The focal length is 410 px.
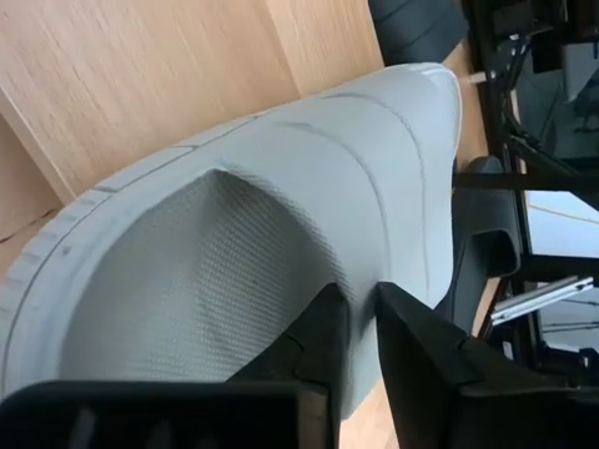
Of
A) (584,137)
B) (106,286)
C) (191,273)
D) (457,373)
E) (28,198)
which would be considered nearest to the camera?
(457,373)

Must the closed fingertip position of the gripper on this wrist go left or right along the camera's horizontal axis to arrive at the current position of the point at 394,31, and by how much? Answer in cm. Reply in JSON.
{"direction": "right", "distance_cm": 5.0}

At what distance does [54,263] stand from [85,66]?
0.079 m

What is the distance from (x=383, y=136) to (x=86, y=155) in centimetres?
9.5

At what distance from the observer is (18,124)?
0.391 feet

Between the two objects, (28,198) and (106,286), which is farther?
(28,198)

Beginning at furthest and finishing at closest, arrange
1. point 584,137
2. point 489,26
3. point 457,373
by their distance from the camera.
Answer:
1. point 584,137
2. point 489,26
3. point 457,373

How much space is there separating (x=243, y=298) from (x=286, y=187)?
0.050 metres

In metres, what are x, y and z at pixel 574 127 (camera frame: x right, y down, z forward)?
(2.098, -0.738, 2.996)

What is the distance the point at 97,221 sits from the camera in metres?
0.091

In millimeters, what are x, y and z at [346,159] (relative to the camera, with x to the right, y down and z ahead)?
(12, -17, 107)

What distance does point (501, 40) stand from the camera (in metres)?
0.480

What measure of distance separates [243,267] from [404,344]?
0.067 m

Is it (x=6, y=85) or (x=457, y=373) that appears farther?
(x=6, y=85)

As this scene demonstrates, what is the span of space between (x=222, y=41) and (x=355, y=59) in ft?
0.302

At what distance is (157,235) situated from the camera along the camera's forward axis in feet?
0.351

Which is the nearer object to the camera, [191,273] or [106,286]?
[106,286]

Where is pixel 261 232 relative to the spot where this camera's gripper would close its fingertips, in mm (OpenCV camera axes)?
(-25, -18, 14)

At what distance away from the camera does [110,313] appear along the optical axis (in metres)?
0.102

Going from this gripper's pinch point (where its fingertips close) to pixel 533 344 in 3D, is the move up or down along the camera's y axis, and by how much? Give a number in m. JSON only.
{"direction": "down", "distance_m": 0.191}

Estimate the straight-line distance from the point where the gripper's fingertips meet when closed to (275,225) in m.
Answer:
0.032

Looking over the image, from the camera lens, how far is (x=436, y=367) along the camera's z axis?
0.202ft

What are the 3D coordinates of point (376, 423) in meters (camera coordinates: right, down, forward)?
(0.064, 0.166, 0.331)

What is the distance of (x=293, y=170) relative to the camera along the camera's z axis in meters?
0.098

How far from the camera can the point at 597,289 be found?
56.1 cm

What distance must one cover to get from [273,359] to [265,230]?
6.3 centimetres

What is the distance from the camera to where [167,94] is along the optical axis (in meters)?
0.154
